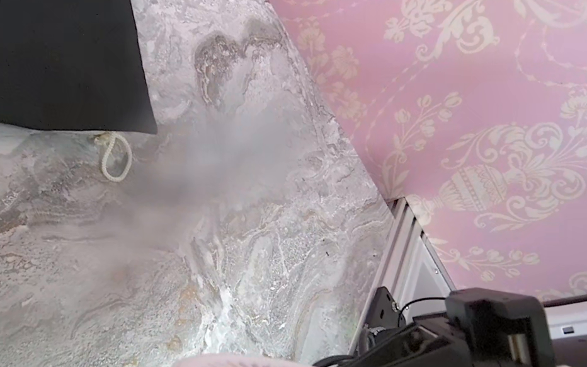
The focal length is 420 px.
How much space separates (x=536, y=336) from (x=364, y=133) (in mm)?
621

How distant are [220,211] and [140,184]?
0.09 m

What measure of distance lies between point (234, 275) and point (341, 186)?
0.27 m

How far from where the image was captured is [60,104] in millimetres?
308

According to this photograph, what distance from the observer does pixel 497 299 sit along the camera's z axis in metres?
0.18

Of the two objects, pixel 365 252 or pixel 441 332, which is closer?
pixel 441 332

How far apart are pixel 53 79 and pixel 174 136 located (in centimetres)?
12.7

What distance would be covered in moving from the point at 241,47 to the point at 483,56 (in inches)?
13.62

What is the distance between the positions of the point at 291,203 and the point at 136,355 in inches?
10.67

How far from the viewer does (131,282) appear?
32.5cm

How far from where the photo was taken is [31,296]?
0.26 m

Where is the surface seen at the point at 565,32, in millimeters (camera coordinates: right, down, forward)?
(341, -174, 614)

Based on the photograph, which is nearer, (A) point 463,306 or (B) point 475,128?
(A) point 463,306

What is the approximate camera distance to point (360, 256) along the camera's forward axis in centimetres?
61.3

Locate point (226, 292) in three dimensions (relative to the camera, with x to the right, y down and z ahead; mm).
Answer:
(-66, 100, 399)

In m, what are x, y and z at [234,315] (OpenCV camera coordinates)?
(-0.058, 0.121, 0.396)

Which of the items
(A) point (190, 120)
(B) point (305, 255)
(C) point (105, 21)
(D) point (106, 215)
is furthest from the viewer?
(B) point (305, 255)

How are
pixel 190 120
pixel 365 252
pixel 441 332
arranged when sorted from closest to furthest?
pixel 441 332 < pixel 190 120 < pixel 365 252

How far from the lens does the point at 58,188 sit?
0.30m

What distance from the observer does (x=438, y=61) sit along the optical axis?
68.2 cm

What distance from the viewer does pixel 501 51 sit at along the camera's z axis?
0.65 meters

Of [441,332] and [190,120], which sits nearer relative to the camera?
[441,332]

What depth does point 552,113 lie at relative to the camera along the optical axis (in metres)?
0.66
